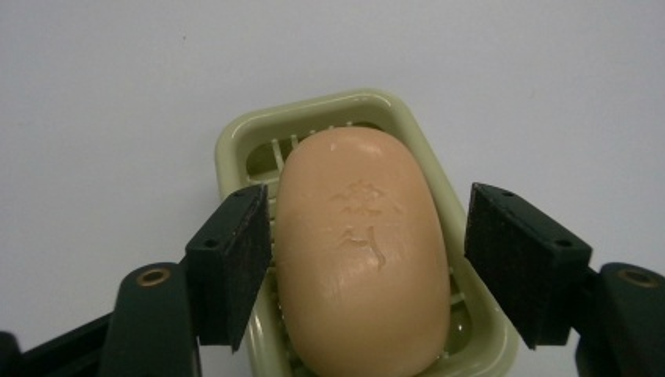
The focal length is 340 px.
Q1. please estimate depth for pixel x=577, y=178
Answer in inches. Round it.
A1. 6 inches

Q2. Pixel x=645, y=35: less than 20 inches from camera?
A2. Yes

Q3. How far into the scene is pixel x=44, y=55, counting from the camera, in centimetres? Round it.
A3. 20 centimetres

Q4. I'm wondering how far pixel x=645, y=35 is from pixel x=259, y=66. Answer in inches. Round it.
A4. 10 inches

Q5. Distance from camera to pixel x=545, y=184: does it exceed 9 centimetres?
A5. Yes

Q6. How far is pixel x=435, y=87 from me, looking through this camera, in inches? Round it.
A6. 8 inches

